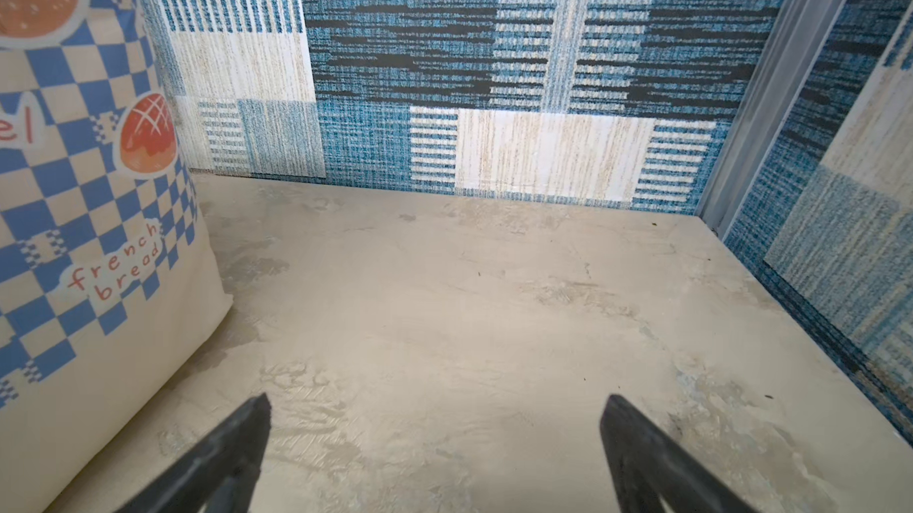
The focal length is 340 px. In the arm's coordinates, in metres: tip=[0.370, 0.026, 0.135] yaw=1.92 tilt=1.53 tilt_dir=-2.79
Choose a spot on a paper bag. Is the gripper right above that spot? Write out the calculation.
Paper bag: pixel (64, 242)
Where the gripper would land: below the image
Error right in the image ≈ -0.150 m
Error up in the image ≈ 0.061 m
Image right, in the arm's axes = (cos(yaw), sin(yaw)) = (cos(1.92), sin(1.92)) = (-0.342, 0.940)
Image up, in the arm's axes = (-sin(yaw), cos(yaw)) = (-0.940, -0.342)
Move = error right · image right + error up · image up = -0.150 · (-0.342, 0.940) + 0.061 · (-0.940, -0.342) = (-0.006, -0.162) m
Goal = tip + move = (0.370, 0.026) + (-0.006, -0.162) = (0.364, -0.136) m
Length of the move = √((-0.006)² + (-0.162)²) = 0.162 m
Lined up (within 0.02 m)? 0.162 ≥ 0.02, so no
